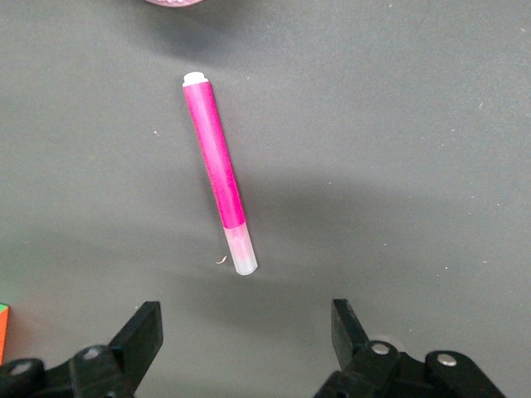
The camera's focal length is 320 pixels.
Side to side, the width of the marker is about 0.6 inches.
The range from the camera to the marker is 7.8 inches.
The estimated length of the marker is 5.3 inches.
